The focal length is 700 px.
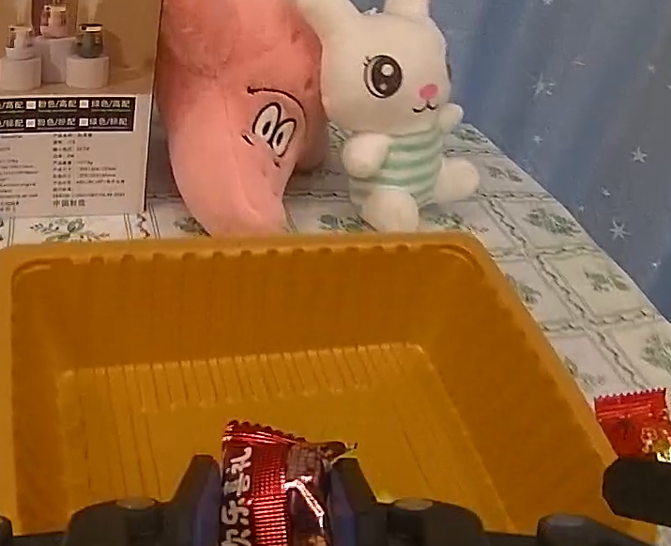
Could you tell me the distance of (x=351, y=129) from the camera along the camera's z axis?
490 mm

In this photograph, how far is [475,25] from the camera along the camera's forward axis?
0.685 metres

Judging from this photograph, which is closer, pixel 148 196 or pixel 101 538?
pixel 101 538

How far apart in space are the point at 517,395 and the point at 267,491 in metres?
0.238

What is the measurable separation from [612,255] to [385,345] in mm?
619

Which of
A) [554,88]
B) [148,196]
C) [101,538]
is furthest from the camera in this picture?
[554,88]

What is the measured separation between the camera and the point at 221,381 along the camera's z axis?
366mm

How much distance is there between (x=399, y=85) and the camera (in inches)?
18.46

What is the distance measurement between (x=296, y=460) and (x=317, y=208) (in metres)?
0.397

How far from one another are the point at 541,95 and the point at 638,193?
7.82 inches

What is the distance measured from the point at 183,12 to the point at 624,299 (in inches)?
15.33

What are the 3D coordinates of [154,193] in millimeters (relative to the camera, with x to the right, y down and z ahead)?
(-132, -59, 498)

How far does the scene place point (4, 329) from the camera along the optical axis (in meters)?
0.274

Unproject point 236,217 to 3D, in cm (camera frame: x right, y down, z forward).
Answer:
(-6.2, -3.5, 43.4)

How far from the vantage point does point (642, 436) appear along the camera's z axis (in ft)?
0.679

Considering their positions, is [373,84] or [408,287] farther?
[373,84]

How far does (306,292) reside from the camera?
14.83 inches

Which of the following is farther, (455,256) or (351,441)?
(455,256)

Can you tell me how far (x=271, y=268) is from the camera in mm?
362

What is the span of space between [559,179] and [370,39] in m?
0.493

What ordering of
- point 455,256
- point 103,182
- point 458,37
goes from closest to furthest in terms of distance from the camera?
point 455,256, point 103,182, point 458,37

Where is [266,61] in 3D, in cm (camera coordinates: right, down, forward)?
(-4.6, -14.7, 46.9)

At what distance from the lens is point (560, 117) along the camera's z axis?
2.691 ft
